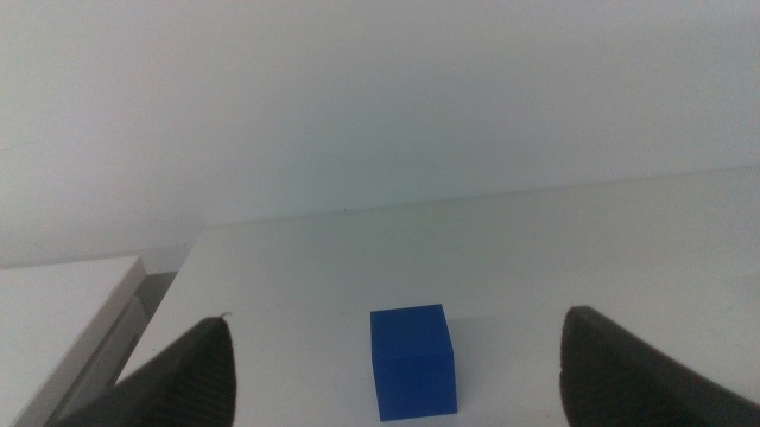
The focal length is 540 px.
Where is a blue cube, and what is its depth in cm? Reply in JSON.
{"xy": [412, 350], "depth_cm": 32.2}
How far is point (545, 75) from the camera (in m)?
0.59
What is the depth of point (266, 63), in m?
0.58
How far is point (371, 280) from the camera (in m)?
0.51
